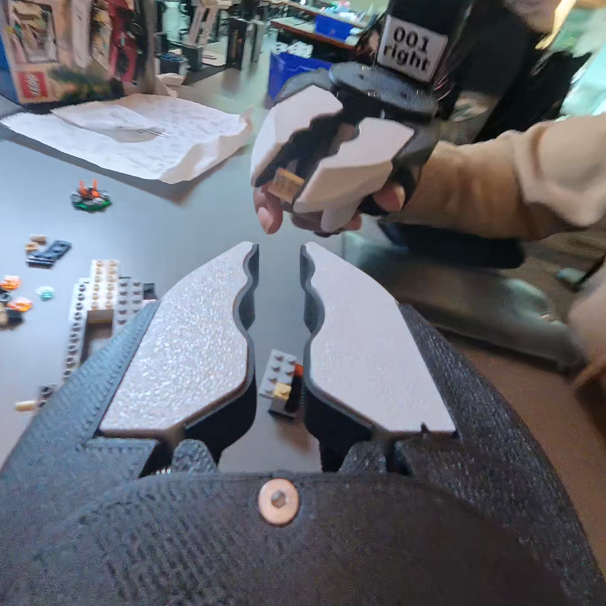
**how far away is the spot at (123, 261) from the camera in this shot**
around 25 cm

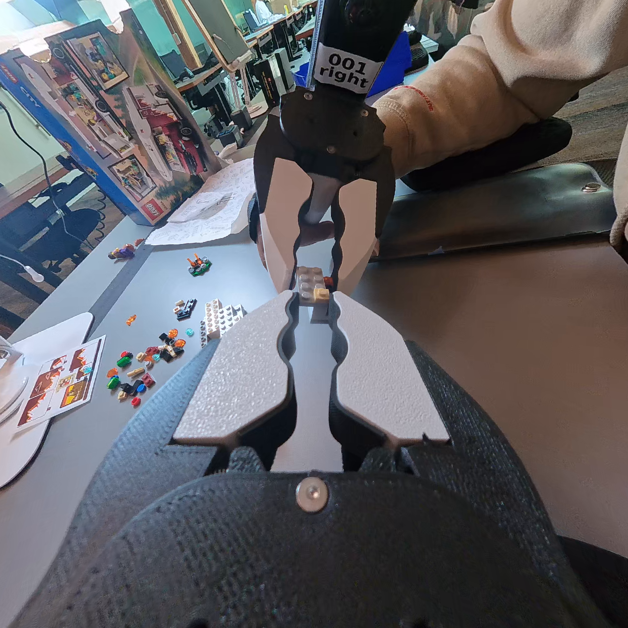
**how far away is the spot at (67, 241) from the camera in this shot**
around 178 cm

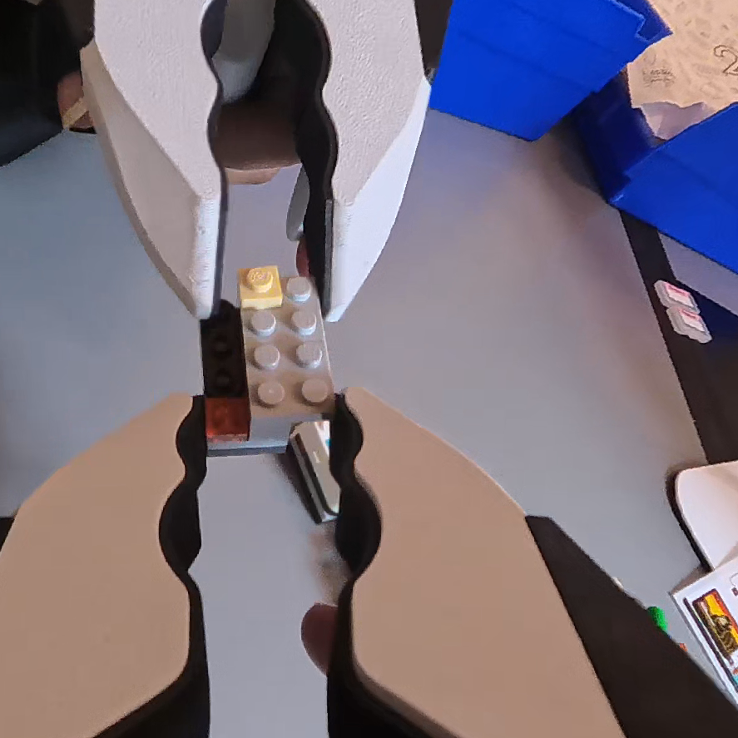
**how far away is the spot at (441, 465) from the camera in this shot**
around 11 cm

